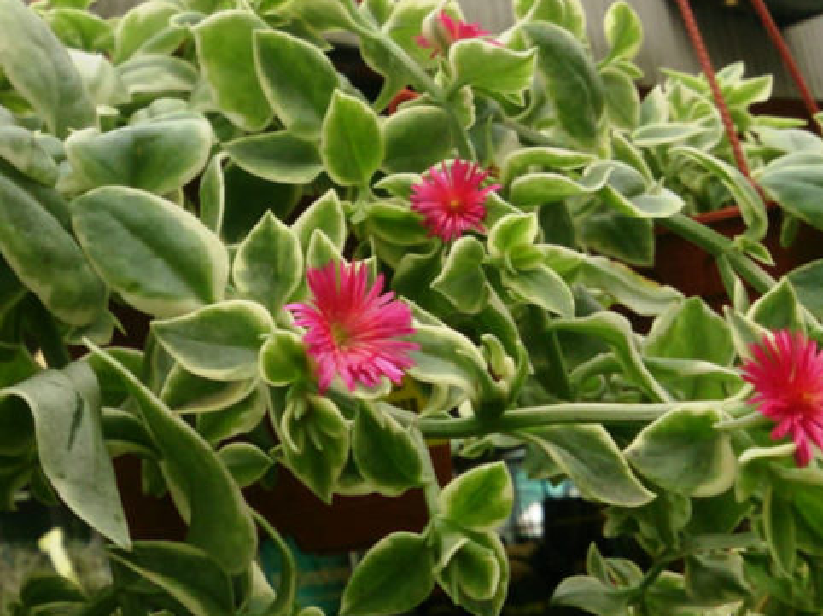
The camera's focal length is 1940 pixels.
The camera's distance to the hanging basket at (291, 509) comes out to 86.4 centimeters.
